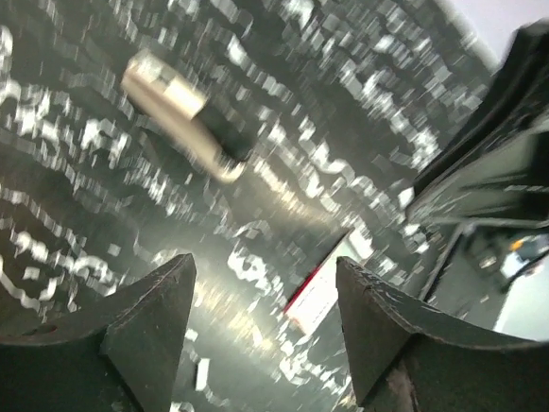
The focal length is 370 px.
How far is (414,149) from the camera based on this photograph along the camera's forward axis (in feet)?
1.738

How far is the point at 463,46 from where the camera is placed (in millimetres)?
624

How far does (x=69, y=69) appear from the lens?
0.356 metres

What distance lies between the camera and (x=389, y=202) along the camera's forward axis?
491 mm

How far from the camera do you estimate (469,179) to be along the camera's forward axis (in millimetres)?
212

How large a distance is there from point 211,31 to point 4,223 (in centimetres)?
29.4

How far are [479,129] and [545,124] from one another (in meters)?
0.036

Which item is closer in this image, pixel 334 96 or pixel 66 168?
pixel 66 168

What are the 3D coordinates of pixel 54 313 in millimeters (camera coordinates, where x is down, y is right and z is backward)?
(93, -191, -310)

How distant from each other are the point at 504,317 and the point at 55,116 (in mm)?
635

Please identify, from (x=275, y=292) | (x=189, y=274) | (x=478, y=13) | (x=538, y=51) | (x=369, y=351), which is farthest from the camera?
(x=478, y=13)

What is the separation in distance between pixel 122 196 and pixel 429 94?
46.5 centimetres

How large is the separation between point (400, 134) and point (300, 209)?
20.2 cm

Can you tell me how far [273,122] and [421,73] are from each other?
0.278 metres

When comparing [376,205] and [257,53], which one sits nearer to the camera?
[257,53]

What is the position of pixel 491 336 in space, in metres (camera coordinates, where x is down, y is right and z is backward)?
(0.025, 0.042, -0.070)

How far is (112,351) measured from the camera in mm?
72

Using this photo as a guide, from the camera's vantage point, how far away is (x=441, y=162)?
22.8 cm

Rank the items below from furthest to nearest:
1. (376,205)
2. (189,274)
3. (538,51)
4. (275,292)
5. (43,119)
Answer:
(376,205)
(275,292)
(43,119)
(538,51)
(189,274)

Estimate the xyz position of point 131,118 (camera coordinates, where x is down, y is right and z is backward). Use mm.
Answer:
(-88, -144, -372)

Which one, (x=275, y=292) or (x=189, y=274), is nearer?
(x=189, y=274)

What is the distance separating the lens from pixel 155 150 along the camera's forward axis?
375 millimetres

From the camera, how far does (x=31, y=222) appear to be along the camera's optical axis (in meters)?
0.317
